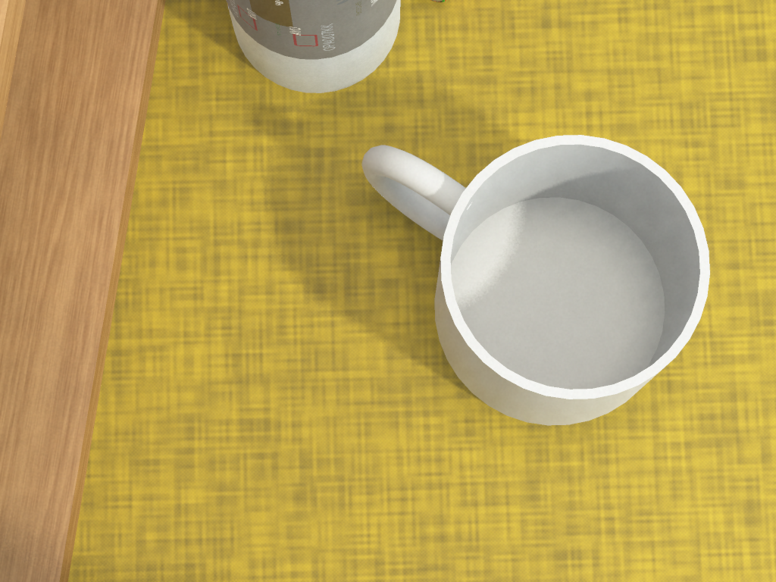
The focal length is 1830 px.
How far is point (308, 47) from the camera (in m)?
0.597
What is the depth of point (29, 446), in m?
0.611
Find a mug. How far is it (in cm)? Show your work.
Location: (556, 271)
Opposite edges: (511, 150), (623, 402)
Apparent size = √((623 − 511)² + (402 − 150)²) = 276 px
Physical size ≈ 8.8 cm
Distance from the camera = focal length × physical size ÷ apparent size = 1830 × 8.8 ÷ 276 = 58.3 cm
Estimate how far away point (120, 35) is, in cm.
63.6
